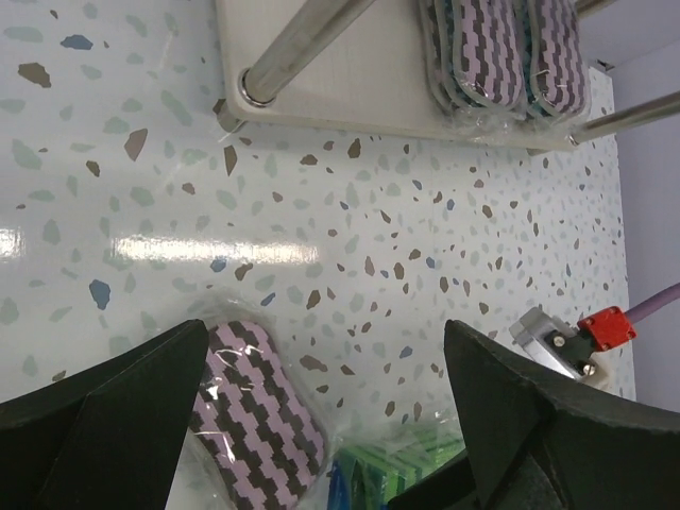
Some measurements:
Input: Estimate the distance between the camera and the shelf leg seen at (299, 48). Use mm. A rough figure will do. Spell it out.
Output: Two hundred forty millimetres.
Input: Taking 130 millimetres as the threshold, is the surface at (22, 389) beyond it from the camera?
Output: Yes.
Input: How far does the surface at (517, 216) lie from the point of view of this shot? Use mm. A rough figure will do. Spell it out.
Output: Five hundred eighty-six millimetres.
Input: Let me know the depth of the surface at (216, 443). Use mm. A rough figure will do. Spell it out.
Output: Two hundred seventy-six millimetres.
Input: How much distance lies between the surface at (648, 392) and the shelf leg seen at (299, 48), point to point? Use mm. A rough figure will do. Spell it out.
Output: Eight hundred sixty-five millimetres.
